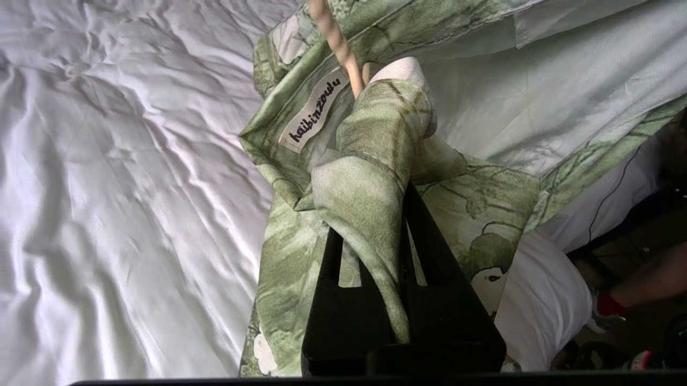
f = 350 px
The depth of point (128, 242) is 14 in.
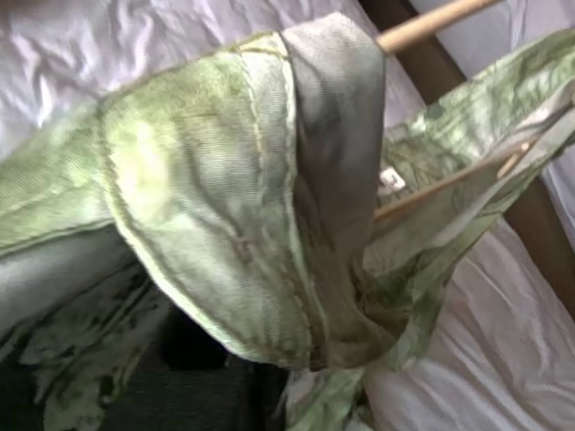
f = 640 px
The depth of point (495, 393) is 27 in.
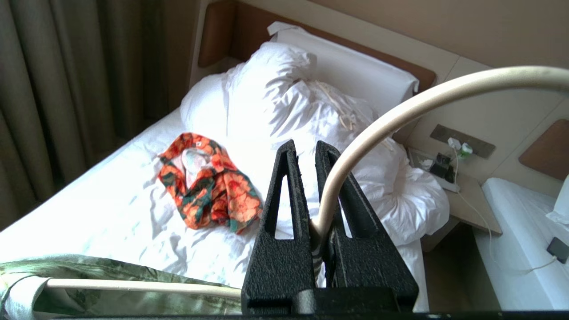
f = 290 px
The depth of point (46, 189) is 57 in.
